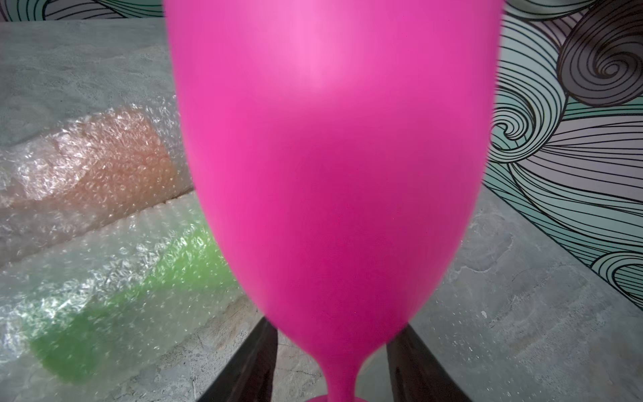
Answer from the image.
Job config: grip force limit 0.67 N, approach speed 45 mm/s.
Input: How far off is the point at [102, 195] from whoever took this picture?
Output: about 19.4 cm
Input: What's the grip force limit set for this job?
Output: The grip force limit is 0.67 N.
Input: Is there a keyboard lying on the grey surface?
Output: No, there's no keyboard on the grey surface.
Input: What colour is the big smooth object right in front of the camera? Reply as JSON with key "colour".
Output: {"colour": "pink"}
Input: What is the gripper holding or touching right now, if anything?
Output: It appears to be holding a pink goblet-shaped object by the narrow part between its fingers.
